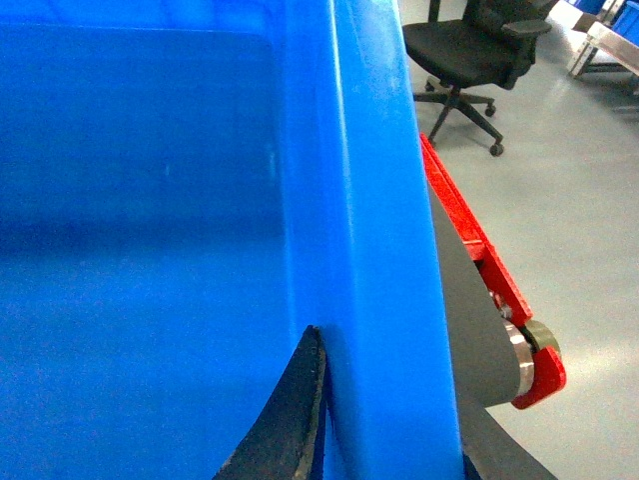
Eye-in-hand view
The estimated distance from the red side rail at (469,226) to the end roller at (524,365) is 0.187 meters.
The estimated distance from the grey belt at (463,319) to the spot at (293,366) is 0.373 meters.
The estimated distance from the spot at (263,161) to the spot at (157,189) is 0.063 meters.
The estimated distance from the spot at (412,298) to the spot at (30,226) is 0.236 meters.
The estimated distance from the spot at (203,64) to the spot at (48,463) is 0.220 meters.
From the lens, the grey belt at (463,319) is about 0.414 meters away.
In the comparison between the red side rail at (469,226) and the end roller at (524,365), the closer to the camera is the end roller.
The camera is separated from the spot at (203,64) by 0.233 meters.
